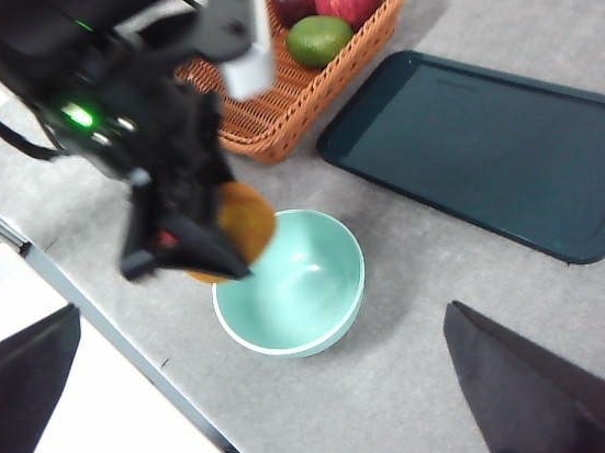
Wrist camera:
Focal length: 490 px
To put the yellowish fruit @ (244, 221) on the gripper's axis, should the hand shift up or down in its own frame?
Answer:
Move down.
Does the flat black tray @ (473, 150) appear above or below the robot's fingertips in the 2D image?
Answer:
In the 2D image, the flat black tray @ (473, 150) is above the robot's fingertips.
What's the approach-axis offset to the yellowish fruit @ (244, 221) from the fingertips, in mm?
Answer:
That'd be 172 millimeters.
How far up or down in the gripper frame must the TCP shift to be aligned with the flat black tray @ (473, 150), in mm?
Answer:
You'd move 48 millimeters down.
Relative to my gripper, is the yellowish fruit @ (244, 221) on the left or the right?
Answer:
Left.
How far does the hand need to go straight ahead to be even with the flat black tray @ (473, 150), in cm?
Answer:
I'd say 32.4 centimeters.
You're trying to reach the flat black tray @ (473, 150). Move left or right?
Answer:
Right, that's it.
